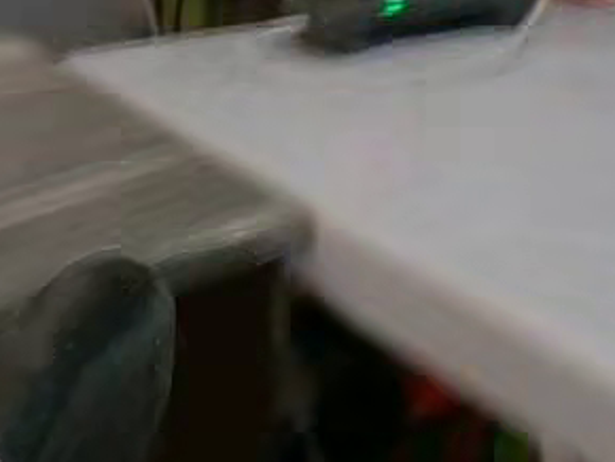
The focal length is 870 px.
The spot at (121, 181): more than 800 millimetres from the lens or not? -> Nope
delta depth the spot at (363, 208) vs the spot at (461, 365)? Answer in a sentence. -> The depth gap between the spot at (461, 365) and the farther spot at (363, 208) is 62 millimetres.
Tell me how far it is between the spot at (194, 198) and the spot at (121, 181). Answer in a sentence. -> The Euclidean distance from the spot at (194, 198) to the spot at (121, 181) measures 42 millimetres.
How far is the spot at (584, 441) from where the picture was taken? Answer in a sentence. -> The camera sees the spot at (584, 441) at a depth of 271 millimetres.
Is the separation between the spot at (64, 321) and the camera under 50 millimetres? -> Nope
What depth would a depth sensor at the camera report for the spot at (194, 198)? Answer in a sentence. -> Along the camera's viewing axis, the spot at (194, 198) is 394 millimetres out.
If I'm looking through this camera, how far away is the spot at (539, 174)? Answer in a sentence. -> The spot at (539, 174) lies at roughly 411 millimetres from the camera.
